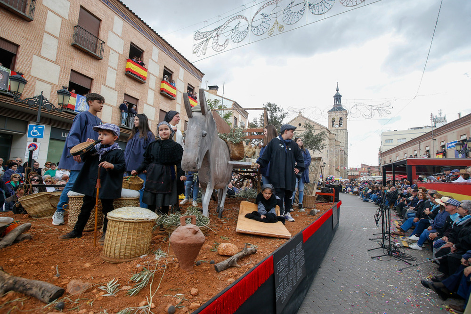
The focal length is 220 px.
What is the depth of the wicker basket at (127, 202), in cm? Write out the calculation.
Edge pixels: (113, 203), (139, 201)
Real size ≈ 38.5 cm
Apparent size = √((139 - 113)² + (203 - 201)²) = 26 px
Distance from the camera = focal length × real size / apparent size = 220 × 38.5 / 26 = 325.8 cm
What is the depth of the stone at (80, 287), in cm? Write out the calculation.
Edge pixels: (66, 286), (91, 286)
Real size ≈ 19.6 cm
Apparent size = 91 - 66 = 25 px
Distance from the camera = focal length × real size / apparent size = 220 × 19.6 / 25 = 172.5 cm
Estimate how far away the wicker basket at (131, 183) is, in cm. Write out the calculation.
Edge pixels: (122, 182), (143, 182)
Real size ≈ 36.2 cm
Apparent size = 143 - 122 = 21 px
Distance from the camera = focal length × real size / apparent size = 220 × 36.2 / 21 = 379.2 cm
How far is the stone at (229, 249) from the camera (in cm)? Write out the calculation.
Edge pixels: (217, 248), (238, 250)
Real size ≈ 25.5 cm
Apparent size = √((238 - 217)² + (250 - 248)²) = 21 px
Distance from the camera = focal length × real size / apparent size = 220 × 25.5 / 21 = 267.1 cm
